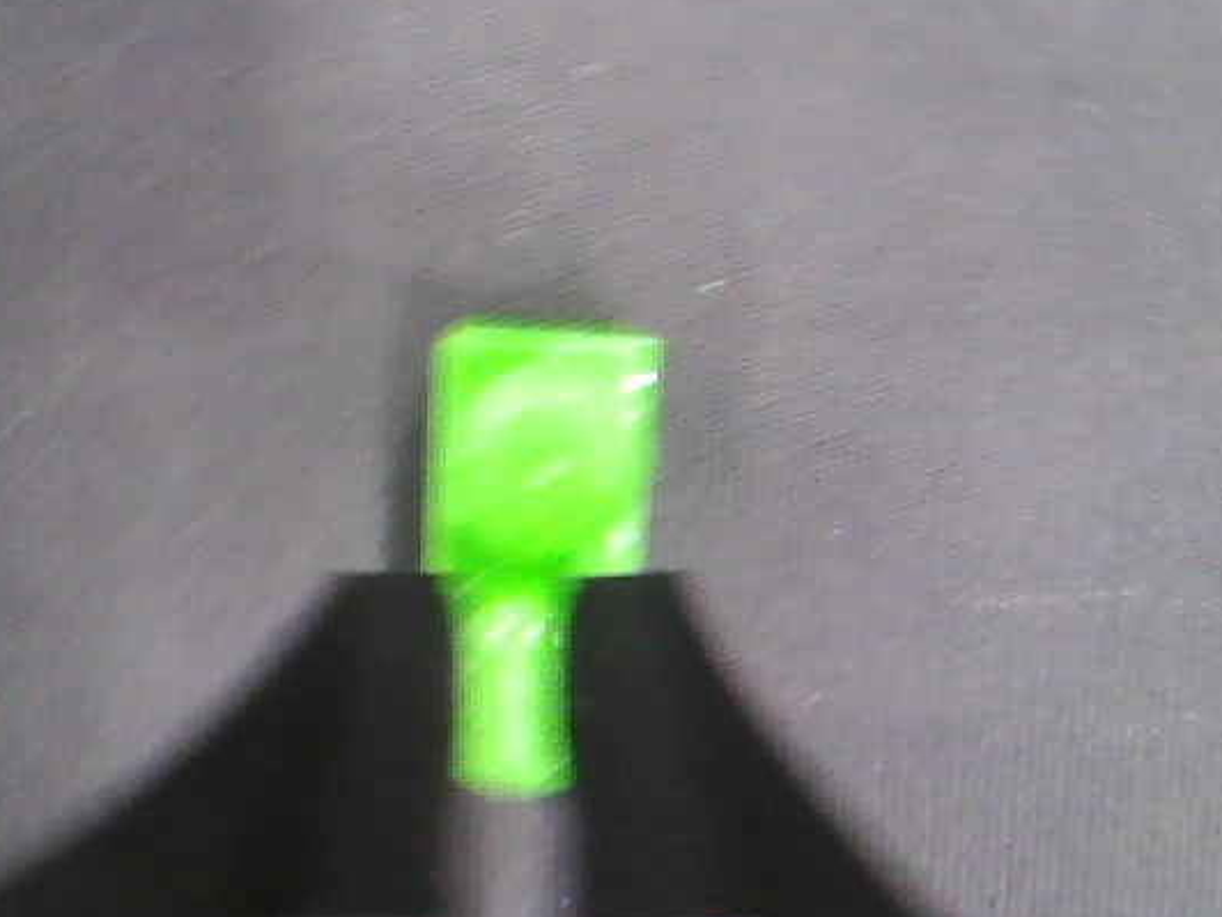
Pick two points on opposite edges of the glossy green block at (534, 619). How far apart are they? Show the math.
True span ≈ 7.3 cm
Endpoints: (526, 793), (548, 326)
Span in pixels = √((548 − 526)² + (793 − 326)²) = 468 px
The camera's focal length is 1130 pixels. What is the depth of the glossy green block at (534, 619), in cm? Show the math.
Distance = focal length × true span ÷ span in pixels = 1130 × 7.3 ÷ 468 = 17.6 cm
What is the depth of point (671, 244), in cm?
20.4
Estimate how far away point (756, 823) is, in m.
0.079
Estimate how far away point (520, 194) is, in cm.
20.3
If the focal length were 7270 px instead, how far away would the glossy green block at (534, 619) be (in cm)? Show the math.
Distance = focal length × true span ÷ span in pixels = 7270 × 7.3 ÷ 468 = 113.4 cm
